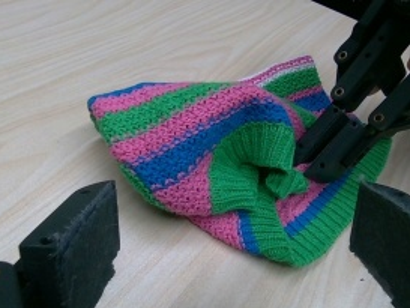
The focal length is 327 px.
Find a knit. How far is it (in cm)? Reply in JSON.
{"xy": [205, 141], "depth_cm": 16.2}
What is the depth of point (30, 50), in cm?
24.1
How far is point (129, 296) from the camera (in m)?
0.141
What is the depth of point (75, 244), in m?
0.072
